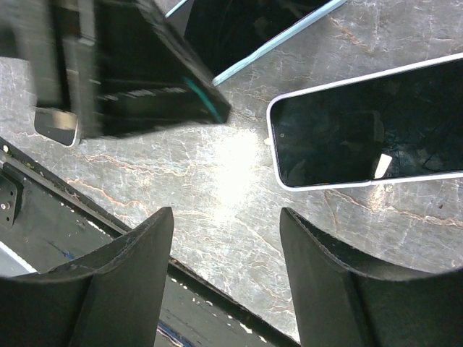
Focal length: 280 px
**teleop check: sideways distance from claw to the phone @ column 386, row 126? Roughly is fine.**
right 11 cm

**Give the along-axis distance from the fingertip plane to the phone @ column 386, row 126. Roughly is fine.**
7 cm

